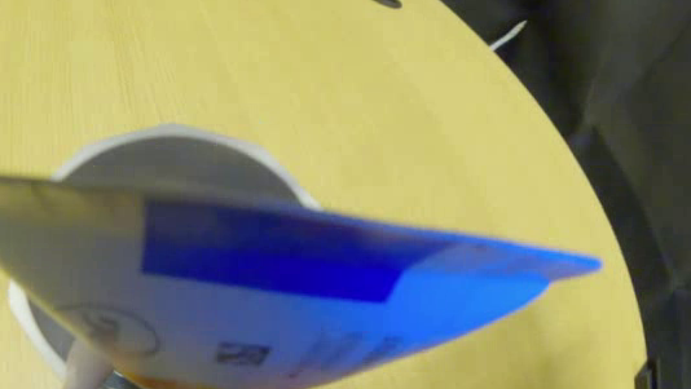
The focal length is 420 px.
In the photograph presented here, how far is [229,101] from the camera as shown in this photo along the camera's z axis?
0.30 meters

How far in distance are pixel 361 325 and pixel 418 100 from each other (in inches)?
15.45

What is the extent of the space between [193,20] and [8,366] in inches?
14.19

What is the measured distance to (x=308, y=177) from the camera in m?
0.29

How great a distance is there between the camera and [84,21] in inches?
11.37

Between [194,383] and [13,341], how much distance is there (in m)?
0.17

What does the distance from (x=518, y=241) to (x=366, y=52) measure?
0.840ft

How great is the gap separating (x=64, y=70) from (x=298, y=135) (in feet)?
0.63

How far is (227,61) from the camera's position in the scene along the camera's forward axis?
1.072 feet

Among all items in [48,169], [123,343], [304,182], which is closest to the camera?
[123,343]

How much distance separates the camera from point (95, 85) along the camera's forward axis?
0.838 ft

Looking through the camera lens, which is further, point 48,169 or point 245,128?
point 245,128

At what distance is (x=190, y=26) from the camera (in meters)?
0.34

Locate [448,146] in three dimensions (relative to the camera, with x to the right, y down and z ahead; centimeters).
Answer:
(10.2, -5.1, 39.0)

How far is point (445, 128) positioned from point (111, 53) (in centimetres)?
31.4

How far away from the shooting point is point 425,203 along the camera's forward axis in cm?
33.3

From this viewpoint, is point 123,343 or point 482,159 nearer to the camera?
point 123,343

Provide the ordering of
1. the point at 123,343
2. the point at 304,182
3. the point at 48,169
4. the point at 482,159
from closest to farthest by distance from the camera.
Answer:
the point at 123,343 < the point at 48,169 < the point at 304,182 < the point at 482,159

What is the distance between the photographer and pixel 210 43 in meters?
0.33

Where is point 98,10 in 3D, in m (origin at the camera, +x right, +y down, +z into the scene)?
(-0.207, -0.206, 0.303)

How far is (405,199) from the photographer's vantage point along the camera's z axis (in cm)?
32.4

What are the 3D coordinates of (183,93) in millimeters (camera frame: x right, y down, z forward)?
(-116, -89, 286)

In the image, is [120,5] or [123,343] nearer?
[123,343]
